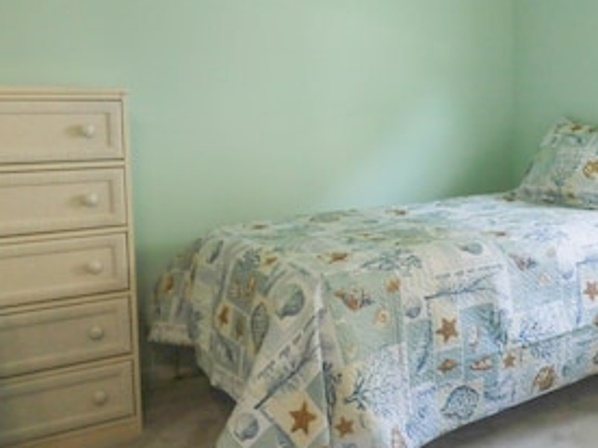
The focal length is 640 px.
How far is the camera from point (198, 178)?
2846mm

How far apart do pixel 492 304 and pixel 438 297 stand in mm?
210

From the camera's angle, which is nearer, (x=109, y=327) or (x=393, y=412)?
(x=393, y=412)

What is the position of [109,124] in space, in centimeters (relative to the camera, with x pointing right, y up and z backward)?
(-63, 35, -228)

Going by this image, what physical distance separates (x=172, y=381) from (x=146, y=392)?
0.11 metres

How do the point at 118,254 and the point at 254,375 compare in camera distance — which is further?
the point at 118,254

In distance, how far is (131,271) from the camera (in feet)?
7.80

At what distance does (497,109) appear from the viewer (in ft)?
11.6

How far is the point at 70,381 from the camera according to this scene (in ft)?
7.73

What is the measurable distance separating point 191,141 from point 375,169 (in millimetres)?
934

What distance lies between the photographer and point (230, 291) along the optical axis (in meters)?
2.17

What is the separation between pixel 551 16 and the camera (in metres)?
3.23

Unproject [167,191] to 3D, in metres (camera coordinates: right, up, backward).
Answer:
(-0.53, 0.15, -2.80)

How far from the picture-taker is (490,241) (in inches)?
83.3

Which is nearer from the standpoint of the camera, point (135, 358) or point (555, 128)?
point (135, 358)

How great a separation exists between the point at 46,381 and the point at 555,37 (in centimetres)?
281

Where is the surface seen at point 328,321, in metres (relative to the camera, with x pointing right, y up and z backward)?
(0.09, -0.26, -1.75)

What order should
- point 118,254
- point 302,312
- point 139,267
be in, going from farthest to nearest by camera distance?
1. point 139,267
2. point 118,254
3. point 302,312

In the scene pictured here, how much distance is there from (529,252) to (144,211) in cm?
156

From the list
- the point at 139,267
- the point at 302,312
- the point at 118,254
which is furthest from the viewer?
the point at 139,267

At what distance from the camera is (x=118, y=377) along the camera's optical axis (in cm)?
242

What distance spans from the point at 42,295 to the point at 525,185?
210 centimetres

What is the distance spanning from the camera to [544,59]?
3314 millimetres
